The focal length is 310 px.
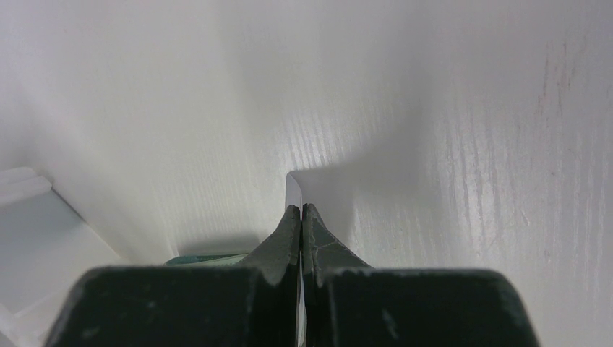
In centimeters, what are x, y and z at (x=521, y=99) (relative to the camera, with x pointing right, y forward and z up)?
(9.1, 12.9, 3.2)

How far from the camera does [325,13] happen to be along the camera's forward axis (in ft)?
0.474

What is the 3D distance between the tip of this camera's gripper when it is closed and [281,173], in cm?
3.4

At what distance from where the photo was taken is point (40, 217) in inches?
8.94

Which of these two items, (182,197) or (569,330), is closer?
(569,330)

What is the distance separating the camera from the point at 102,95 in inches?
7.99

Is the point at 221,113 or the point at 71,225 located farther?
the point at 71,225

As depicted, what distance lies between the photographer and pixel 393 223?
0.163 m

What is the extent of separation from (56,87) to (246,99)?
148 mm

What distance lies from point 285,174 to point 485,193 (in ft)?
0.329

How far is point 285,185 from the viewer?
0.178m

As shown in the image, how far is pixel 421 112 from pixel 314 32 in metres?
0.063

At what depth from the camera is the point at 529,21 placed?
0.121 meters

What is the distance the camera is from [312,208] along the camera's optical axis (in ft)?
0.444

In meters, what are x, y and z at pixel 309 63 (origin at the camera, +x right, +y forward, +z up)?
(0.002, 0.154, 0.055)

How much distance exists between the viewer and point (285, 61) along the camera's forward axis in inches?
6.19

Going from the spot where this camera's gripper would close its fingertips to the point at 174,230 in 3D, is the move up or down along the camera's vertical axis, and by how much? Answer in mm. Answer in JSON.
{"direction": "down", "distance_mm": 22}

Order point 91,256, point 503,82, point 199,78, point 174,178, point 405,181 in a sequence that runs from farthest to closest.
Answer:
point 91,256
point 174,178
point 199,78
point 405,181
point 503,82

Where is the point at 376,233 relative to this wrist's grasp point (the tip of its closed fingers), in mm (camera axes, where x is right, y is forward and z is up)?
(40, 18, -15)

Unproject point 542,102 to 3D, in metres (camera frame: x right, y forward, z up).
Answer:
(0.098, 0.127, 0.030)

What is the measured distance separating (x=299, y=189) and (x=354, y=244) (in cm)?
4.3

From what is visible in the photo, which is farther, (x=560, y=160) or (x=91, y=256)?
(x=91, y=256)

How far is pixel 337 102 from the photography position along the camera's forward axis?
155mm

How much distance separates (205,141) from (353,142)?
0.089 m

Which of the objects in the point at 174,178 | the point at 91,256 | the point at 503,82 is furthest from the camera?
the point at 91,256

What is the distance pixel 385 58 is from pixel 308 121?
48mm

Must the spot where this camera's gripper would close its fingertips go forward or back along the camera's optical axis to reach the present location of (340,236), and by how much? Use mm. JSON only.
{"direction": "forward", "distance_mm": 26}
